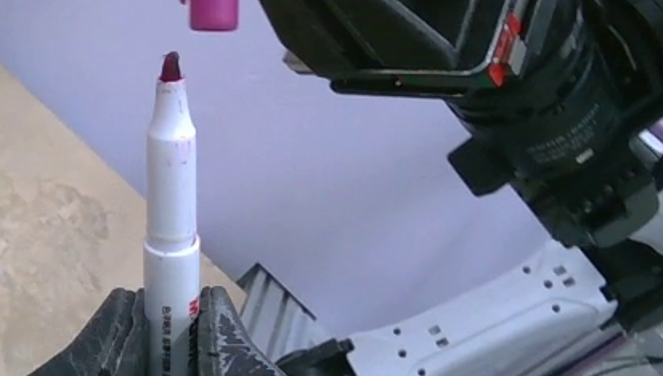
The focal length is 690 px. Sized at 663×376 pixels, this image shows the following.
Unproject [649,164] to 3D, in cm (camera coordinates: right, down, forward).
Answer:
(13.8, -1.0, 33.3)

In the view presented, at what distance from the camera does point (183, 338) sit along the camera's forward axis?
120mm

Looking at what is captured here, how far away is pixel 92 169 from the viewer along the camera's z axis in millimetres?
718

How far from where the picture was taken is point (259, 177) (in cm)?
78.6

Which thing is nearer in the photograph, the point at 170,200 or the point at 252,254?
the point at 170,200

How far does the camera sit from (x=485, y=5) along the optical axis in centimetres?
19.6

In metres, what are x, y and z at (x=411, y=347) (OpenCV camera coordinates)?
(0.054, 0.114, 0.510)

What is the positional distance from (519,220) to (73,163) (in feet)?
1.57

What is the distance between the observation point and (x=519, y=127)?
272 mm

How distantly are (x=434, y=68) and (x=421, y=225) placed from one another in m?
0.61

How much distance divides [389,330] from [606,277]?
16.1 centimetres

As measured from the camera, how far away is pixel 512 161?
302mm

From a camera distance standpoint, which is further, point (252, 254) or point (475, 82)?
point (252, 254)

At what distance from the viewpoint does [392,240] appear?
2.634 feet

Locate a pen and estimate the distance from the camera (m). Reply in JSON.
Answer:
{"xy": [170, 212], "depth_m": 0.111}

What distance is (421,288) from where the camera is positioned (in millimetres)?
822

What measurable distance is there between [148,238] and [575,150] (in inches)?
8.60

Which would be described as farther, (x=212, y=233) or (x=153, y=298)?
(x=212, y=233)
